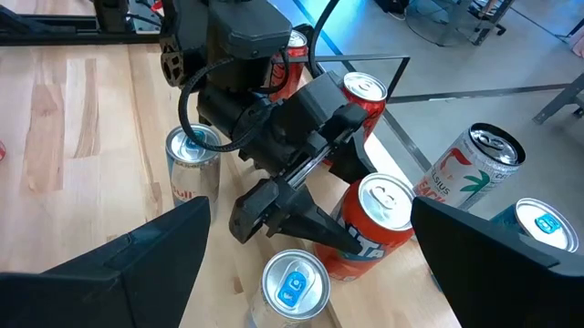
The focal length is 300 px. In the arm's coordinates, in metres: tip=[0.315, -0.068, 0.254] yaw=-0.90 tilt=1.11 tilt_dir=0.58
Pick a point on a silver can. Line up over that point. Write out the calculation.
Silver can: pixel (290, 299)
Spot straight below the gripper: (271, 315)
Gap right in the picture ≈ 0.013 m
Gap up in the picture ≈ 0.010 m
Picture right, in the arm's axes = (cos(yaw), sin(yaw)) = (cos(-0.90), sin(-0.90)) = (0.622, -0.783)
Picture up, in the arm's axes = (-sin(yaw), cos(yaw)) = (0.783, 0.622)
Move = gap right · picture right + gap up · picture up = 0.013 · (0.622, -0.783) + 0.010 · (0.783, 0.622) = (0.016, -0.004) m
New position = tip + move = (0.315, -0.068) + (0.016, -0.004) = (0.331, -0.072) m
Length of the move = √(0.016² + (-0.004)²) = 0.016 m
Already lined up (within 0.02 m)? 0.016 < 0.02, so yes
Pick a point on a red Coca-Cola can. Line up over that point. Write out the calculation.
Red Coca-Cola can: pixel (297, 44)
Spot straight below the gripper: (271, 315)
Gap right in the picture ≈ 0.023 m
Gap up in the picture ≈ 0.398 m
Picture right, in the arm's axes = (cos(yaw), sin(yaw)) = (cos(-0.90), sin(-0.90)) = (0.622, -0.783)
Picture up, in the arm's axes = (-sin(yaw), cos(yaw)) = (0.783, 0.622)
Move = gap right · picture right + gap up · picture up = 0.023 · (0.622, -0.783) + 0.398 · (0.783, 0.622) = (0.326, 0.230) m
New position = tip + move = (0.315, -0.068) + (0.326, 0.230) = (0.641, 0.162) m
Length of the move = √(0.326² + 0.230²) = 0.399 m
Already lined up (within 0.02 m)? 0.399 ≥ 0.02, so no
